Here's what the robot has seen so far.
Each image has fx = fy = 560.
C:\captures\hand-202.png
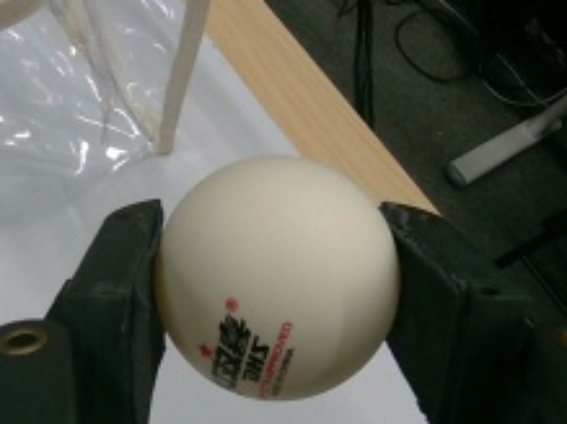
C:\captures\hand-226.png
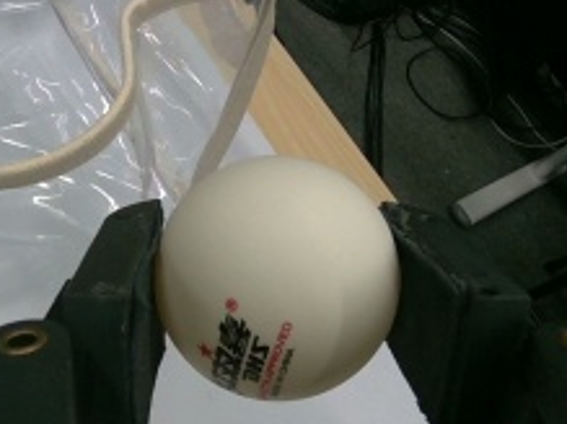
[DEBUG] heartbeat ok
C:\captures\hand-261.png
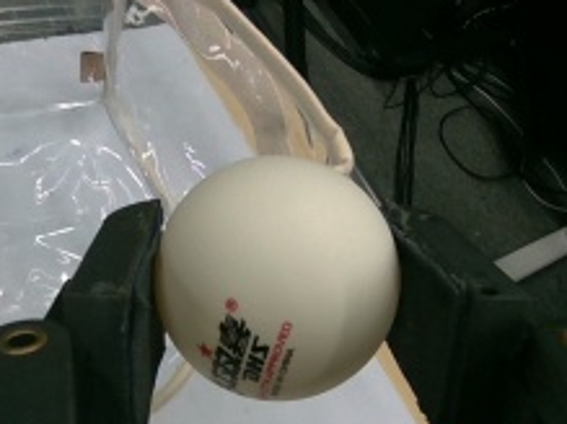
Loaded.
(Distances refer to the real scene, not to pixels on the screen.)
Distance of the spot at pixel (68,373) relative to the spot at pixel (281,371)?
3.1 cm.
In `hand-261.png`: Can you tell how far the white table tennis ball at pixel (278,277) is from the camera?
7.7 cm.
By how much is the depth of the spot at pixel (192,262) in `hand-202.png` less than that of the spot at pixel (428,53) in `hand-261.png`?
159.6 cm.
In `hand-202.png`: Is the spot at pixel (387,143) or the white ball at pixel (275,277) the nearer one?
The white ball at pixel (275,277).
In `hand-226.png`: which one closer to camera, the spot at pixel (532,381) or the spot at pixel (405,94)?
The spot at pixel (532,381).
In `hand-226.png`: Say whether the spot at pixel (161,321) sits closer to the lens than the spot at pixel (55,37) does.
Yes.
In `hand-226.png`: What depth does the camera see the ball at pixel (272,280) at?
7.7 cm.
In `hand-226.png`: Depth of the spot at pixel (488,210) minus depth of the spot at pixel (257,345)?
138.7 cm.
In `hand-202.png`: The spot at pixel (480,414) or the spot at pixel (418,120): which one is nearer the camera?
The spot at pixel (480,414).
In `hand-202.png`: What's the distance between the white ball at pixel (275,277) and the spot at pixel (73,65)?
35.0 cm.
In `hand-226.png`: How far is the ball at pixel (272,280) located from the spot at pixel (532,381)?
3.3 cm.
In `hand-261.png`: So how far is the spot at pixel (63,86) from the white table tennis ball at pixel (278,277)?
39.3 cm.
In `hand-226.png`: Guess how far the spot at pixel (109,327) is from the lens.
6.8 cm.
